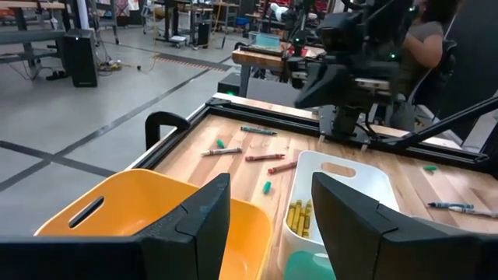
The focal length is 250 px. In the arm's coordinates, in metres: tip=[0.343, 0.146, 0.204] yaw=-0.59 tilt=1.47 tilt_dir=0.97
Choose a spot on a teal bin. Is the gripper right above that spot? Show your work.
Teal bin: pixel (308, 265)
Going straight down, the gripper lands: below the picture
Gap right in the picture ≈ 0.069 m
Gap up in the picture ≈ 0.091 m
Picture right, in the arm's axes = (cos(yaw), sin(yaw)) = (cos(-0.59), sin(-0.59)) = (0.831, -0.556)
Picture up, in the arm's axes = (-sin(yaw), cos(yaw)) = (0.556, 0.831)
Move = gap right * picture right + gap up * picture up = 0.069 * (0.831, -0.556) + 0.091 * (0.556, 0.831) = (0.108, 0.037) m
Goal = tip + move = (0.343, 0.146) + (0.108, 0.037) = (0.451, 0.183) m
Length of the move = sqrt(0.108^2 + 0.037^2) = 0.114 m
Lined up (within 0.02 m)? 0.114 >= 0.02, so no
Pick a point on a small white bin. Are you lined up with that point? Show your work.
Small white bin: pixel (369, 181)
Going straight down, the gripper lands: below the picture
Gap right in the picture ≈ 0.200 m
Gap up in the picture ≈ 0.251 m
Picture right, in the arm's axes = (cos(yaw), sin(yaw)) = (cos(-0.59), sin(-0.59)) = (0.831, -0.556)
Picture up, in the arm's axes = (-sin(yaw), cos(yaw)) = (0.556, 0.831)
Move = gap right * picture right + gap up * picture up = 0.200 * (0.831, -0.556) + 0.251 * (0.556, 0.831) = (0.306, 0.097) m
Goal = tip + move = (0.343, 0.146) + (0.306, 0.097) = (0.649, 0.243) m
Length of the move = sqrt(0.306^2 + 0.097^2) = 0.321 m
Lined up (within 0.02 m)? 0.321 >= 0.02, so no
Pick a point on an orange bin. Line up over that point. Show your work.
Orange bin: pixel (142, 194)
Going straight down, the gripper lands: below the picture
Gap right in the picture ≈ -0.134 m
Gap up in the picture ≈ 0.174 m
Picture right, in the arm's axes = (cos(yaw), sin(yaw)) = (cos(-0.59), sin(-0.59)) = (0.831, -0.556)
Picture up, in the arm's axes = (-sin(yaw), cos(yaw)) = (0.556, 0.831)
Move = gap right * picture right + gap up * picture up = -0.134 * (0.831, -0.556) + 0.174 * (0.556, 0.831) = (-0.015, 0.219) m
Goal = tip + move = (0.343, 0.146) + (-0.015, 0.219) = (0.328, 0.365) m
Length of the move = sqrt((-0.015)^2 + 0.219^2) = 0.220 m
Lined up before the move (within 0.02 m)? 0.220 >= 0.02, so no
